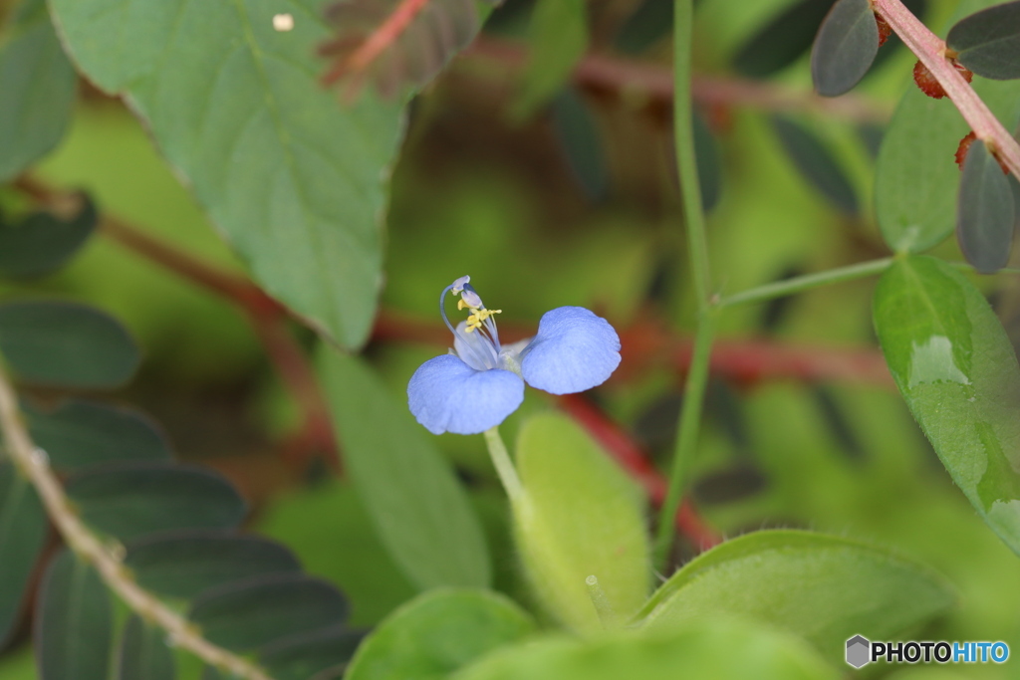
The distance from the camera to the glossy green leaf near (803, 588) is 85 mm.
Point (229, 209) appears at a camera distance of 93 mm.
Measured point to point, the glossy green leaf near (803, 588) and point (948, 298) are 20 mm apart.
